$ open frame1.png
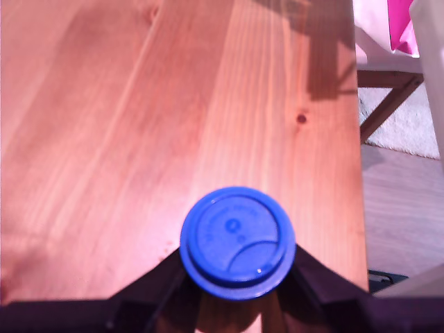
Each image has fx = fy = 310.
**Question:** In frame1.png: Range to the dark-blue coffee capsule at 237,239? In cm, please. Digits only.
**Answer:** 9.7

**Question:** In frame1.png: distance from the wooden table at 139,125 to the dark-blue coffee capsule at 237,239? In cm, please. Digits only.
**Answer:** 9.1

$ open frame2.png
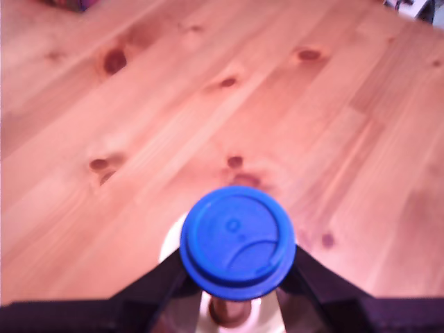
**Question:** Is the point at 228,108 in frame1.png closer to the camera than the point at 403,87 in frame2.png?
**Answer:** Yes

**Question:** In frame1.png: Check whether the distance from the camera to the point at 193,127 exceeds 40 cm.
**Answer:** No

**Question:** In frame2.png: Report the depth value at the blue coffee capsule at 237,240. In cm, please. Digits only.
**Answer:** 9.5

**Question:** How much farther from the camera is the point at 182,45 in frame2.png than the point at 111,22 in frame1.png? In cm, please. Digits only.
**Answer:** 19.7

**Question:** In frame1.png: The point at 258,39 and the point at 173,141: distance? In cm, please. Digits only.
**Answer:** 9.5

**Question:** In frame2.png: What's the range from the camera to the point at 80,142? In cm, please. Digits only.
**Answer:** 31.2

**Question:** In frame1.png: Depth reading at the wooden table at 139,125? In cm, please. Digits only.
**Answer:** 16.0

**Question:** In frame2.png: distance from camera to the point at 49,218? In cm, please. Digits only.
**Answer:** 27.1

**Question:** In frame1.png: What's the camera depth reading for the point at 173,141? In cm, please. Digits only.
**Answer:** 15.8

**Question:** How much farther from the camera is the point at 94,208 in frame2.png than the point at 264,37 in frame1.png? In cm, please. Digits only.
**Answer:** 7.2

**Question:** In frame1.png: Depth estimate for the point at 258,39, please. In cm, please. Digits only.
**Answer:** 20.2

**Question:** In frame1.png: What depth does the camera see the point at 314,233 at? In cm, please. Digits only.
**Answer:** 14.5

